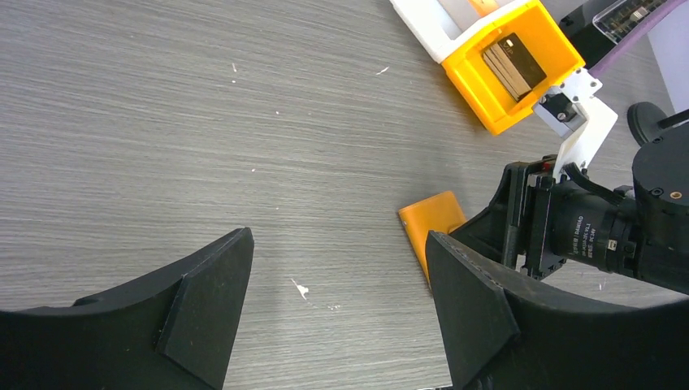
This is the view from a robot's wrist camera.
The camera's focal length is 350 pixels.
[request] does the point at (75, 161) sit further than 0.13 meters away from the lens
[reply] Yep
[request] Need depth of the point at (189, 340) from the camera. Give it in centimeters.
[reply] Roughly 9.0 centimeters
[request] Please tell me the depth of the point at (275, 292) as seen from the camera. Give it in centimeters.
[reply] Roughly 32.4 centimeters
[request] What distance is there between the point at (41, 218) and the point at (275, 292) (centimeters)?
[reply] Roughly 19.8 centimeters
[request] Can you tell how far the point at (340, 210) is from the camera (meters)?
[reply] Roughly 0.373 meters
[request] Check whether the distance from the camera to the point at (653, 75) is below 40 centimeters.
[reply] Nope
